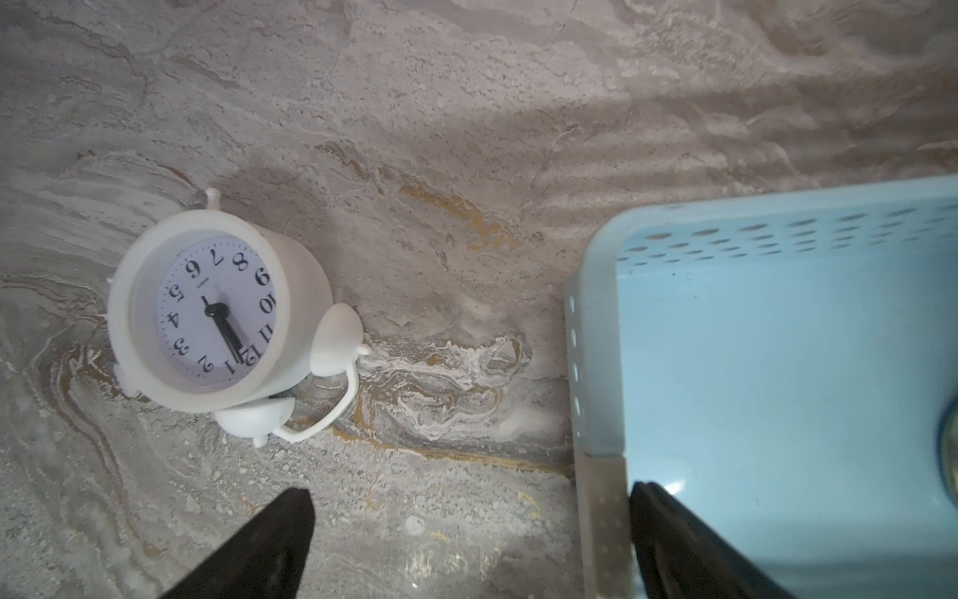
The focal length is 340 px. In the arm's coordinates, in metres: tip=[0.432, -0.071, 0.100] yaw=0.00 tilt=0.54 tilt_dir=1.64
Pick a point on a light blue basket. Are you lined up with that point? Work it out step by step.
Light blue basket: pixel (763, 319)
Spot straight below the gripper: (477, 417)
Error right in the picture ≈ 0.147 m
Error up in the picture ≈ 0.048 m
Picture right, in the arm's axes = (cos(yaw), sin(yaw)) = (cos(0.00), sin(0.00)) = (1.000, 0.000)
Picture up, in the arm's axes = (-sin(yaw), cos(yaw)) = (0.000, 1.000)
Move = error right · picture right + error up · picture up = 0.147 · (1.000, 0.000) + 0.048 · (0.000, 1.000) = (0.147, 0.048) m
Goal = tip + move = (0.432, -0.071) + (0.147, 0.048) = (0.579, -0.023) m
Distance to move = √(0.147² + 0.048²) = 0.155 m
Lined up (within 0.02 m)? 0.155 ≥ 0.02, so no
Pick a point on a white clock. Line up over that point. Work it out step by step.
White clock: pixel (224, 319)
Spot straight below the gripper: (477, 417)
Error right in the picture ≈ -0.118 m
Error up in the picture ≈ 0.049 m
Picture right, in the arm's axes = (cos(yaw), sin(yaw)) = (cos(0.00), sin(0.00)) = (1.000, 0.000)
Picture up, in the arm's axes = (-sin(yaw), cos(yaw)) = (0.000, 1.000)
Move = error right · picture right + error up · picture up = -0.118 · (1.000, 0.000) + 0.049 · (0.000, 1.000) = (-0.118, 0.049) m
Goal = tip + move = (0.432, -0.071) + (-0.118, 0.049) = (0.314, -0.022) m
Distance to move = √((-0.118)² + 0.049²) = 0.128 m
Lined up to begin with (within 0.02 m)? 0.128 ≥ 0.02, so no
